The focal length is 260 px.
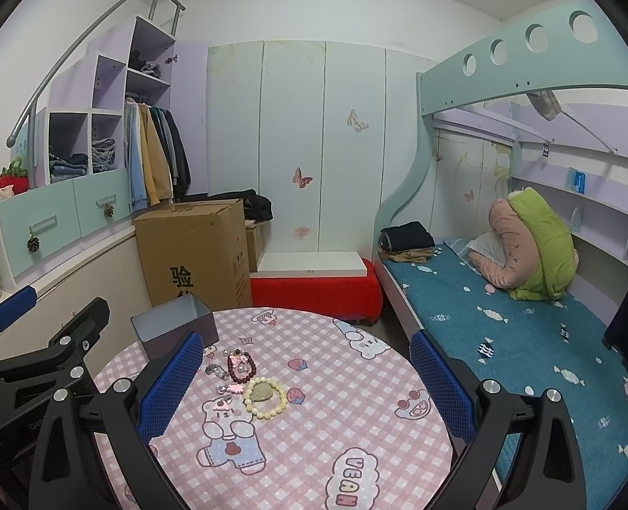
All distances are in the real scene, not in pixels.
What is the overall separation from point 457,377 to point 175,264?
112.1cm

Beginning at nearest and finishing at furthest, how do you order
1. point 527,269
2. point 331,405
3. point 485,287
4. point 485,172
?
point 331,405
point 527,269
point 485,287
point 485,172

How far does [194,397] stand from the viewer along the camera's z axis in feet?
1.020

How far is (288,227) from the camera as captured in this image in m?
1.703

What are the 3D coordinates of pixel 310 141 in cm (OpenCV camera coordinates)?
(-1.7, -71.4, 150.3)

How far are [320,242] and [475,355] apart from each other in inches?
48.32

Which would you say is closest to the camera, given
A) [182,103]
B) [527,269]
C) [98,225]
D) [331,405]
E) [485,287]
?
[331,405]

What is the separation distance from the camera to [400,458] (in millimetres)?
226

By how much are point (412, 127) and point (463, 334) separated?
1313 millimetres

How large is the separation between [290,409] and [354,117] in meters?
1.602

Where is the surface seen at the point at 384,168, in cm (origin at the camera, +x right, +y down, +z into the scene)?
(46.2, -56.6, 157.4)

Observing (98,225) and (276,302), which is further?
(276,302)

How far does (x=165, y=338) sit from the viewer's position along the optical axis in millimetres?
352

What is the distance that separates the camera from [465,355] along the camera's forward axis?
0.741 meters

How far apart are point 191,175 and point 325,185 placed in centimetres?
87.3

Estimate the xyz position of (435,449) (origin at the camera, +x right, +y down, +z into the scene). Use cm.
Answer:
(15.6, 24.5, 22.8)

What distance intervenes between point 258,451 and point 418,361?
0.880 ft

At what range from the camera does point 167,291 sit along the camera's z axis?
1.041 metres

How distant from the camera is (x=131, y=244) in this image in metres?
0.928

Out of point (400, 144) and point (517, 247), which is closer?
point (517, 247)

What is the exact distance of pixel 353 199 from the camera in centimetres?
164.7

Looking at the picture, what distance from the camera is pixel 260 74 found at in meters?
1.318
